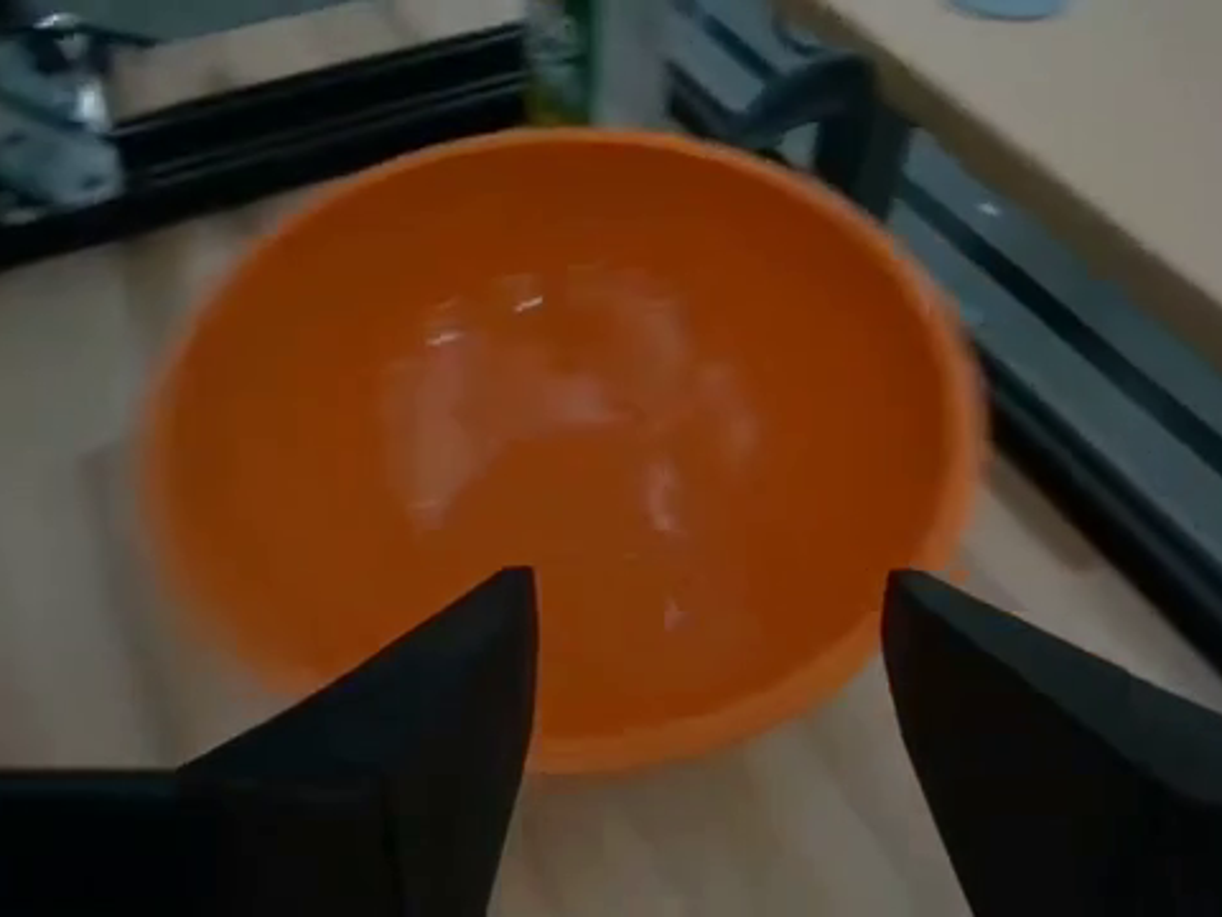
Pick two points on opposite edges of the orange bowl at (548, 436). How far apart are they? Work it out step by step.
Real size ~ 21.2 cm
Edge pixels: (198, 318), (943, 562)
Size in pixels = sqrt((943 - 198)**2 + (562 - 318)**2) = 784 px
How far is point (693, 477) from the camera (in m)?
0.29
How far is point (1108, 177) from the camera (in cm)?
37.8
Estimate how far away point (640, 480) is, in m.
0.29
